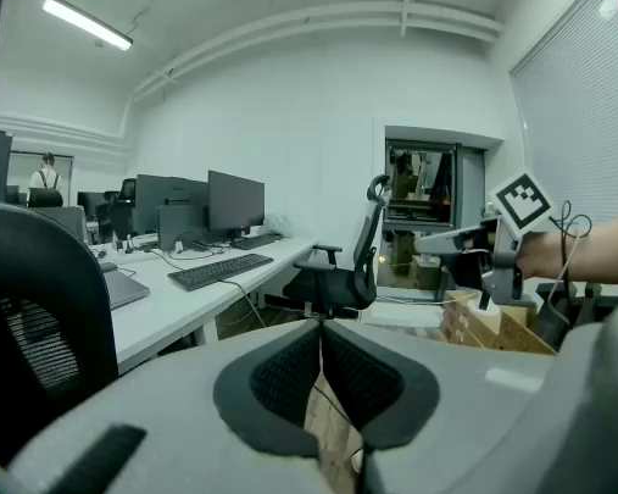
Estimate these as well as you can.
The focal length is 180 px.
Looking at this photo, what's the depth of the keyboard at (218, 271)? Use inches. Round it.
Around 26 inches.

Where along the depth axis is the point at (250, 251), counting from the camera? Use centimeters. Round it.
Around 105 centimeters.

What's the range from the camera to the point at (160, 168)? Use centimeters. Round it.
Around 213 centimeters.

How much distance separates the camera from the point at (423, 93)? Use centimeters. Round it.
Around 121 centimeters.

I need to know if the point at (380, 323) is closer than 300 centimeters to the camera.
Yes.

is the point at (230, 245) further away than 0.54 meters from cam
Yes.

